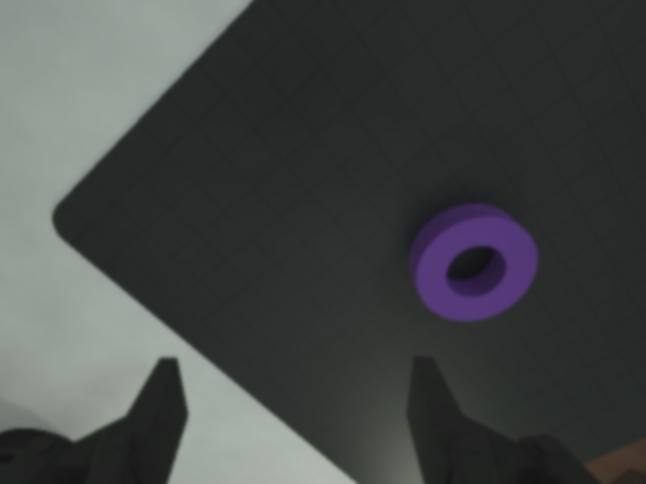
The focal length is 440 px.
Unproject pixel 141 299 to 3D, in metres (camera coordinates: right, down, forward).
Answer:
(-0.112, 0.036, 0.264)

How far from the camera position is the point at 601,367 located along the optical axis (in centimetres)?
30.2

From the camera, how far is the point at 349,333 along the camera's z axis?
0.282 metres

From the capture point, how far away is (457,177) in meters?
0.242

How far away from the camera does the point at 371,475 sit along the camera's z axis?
0.341m

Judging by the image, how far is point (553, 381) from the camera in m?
0.305

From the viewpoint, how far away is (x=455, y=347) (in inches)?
11.41

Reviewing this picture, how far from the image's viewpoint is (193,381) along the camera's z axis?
0.295 m

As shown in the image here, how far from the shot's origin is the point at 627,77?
22.6cm

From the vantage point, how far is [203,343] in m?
0.280
